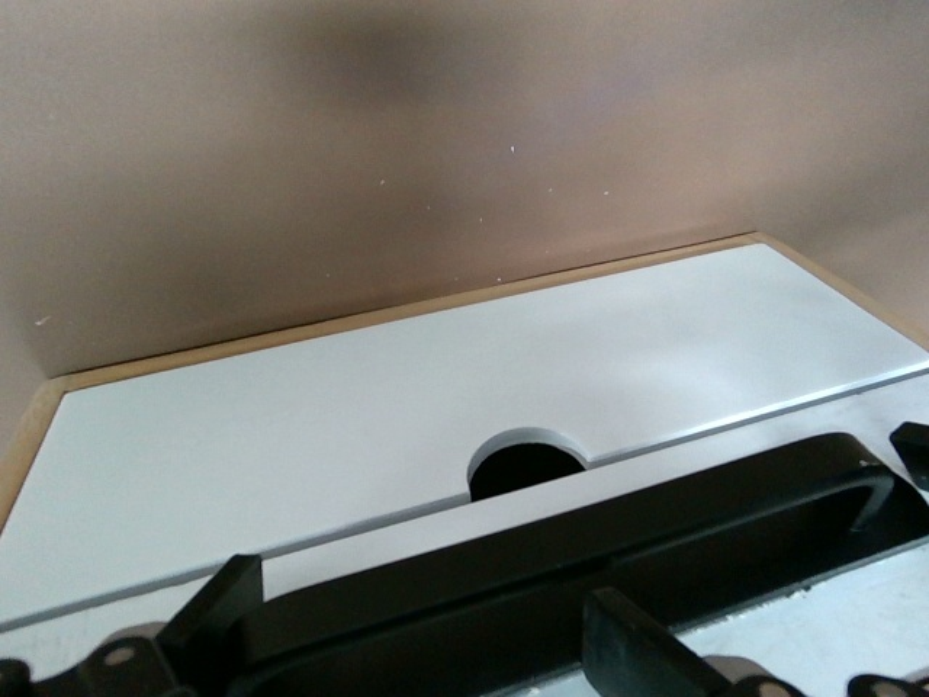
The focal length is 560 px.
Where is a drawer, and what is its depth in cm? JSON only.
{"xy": [436, 407], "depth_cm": 21.5}
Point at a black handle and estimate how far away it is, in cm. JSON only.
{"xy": [581, 559], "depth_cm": 13.8}
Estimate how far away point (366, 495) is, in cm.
18.6
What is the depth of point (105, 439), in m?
0.21
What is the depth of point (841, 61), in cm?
24.9
